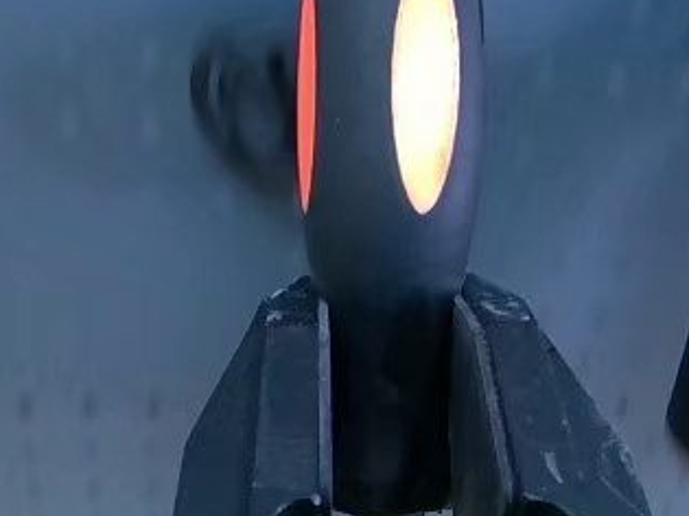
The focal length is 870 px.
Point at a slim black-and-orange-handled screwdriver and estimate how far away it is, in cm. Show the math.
Position in the image: (388, 138)
Opposite edges: (298, 186), (475, 186)
Size in pixels = 475 - 298 = 177 px
Physical size ≈ 2.4 cm
Depth = focal length × physical size / size in pixels = 870 × 2.4 / 177 = 11.8 cm
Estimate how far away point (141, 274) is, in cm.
29.8
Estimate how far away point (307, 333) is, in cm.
10.9
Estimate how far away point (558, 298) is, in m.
0.327
